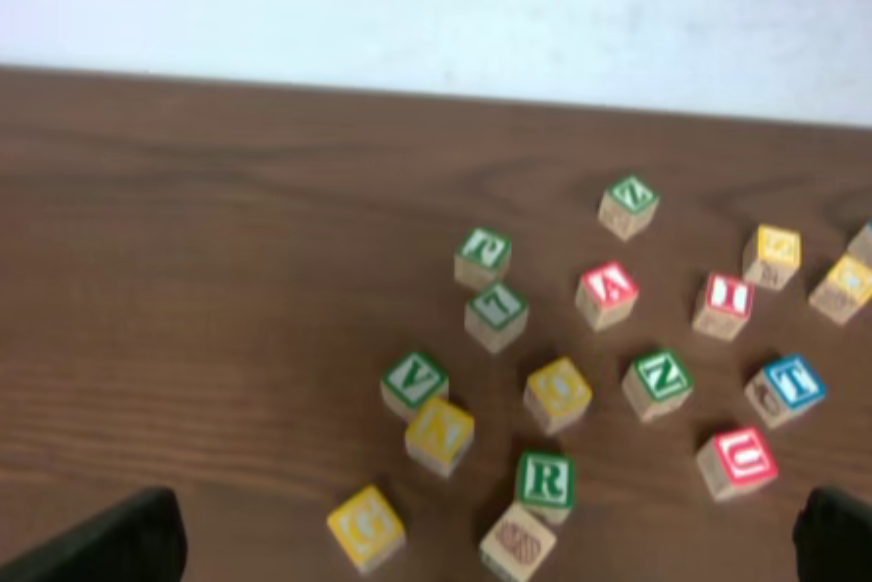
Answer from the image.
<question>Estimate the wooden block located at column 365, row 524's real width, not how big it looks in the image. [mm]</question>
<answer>About 30 millimetres.</answer>
